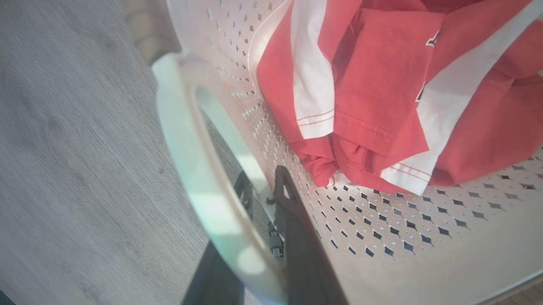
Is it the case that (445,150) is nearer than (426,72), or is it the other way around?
(426,72)

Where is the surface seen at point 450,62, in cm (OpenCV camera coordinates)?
(11.3, -5.3, 12.6)

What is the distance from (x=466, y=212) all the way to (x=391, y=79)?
12.2 centimetres

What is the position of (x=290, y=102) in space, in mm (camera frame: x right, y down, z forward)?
(15, -33, 156)

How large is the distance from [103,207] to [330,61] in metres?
0.512

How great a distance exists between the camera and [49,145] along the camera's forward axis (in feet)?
1.299

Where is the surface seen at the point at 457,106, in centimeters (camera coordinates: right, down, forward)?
(13.1, -2.8, 14.1)

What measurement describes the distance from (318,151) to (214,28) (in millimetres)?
118

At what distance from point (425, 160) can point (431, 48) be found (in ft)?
0.277

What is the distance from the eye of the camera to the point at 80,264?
43.9cm

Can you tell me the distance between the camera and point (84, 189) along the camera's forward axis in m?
0.412

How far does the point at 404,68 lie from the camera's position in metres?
0.124

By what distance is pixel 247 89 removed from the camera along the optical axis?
160 millimetres

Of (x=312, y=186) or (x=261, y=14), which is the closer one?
(x=261, y=14)

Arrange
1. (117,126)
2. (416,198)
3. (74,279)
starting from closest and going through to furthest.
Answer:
(416,198) < (117,126) < (74,279)

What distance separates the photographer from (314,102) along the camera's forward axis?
148 millimetres

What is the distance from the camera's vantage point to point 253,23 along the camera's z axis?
161mm

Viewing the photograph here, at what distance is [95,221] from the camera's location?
1.390ft

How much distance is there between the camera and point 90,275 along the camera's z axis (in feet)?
1.457

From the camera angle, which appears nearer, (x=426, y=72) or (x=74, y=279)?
(x=426, y=72)

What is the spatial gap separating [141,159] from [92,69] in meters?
0.190

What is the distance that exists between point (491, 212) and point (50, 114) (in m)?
0.653

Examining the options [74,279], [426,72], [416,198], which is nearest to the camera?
[426,72]
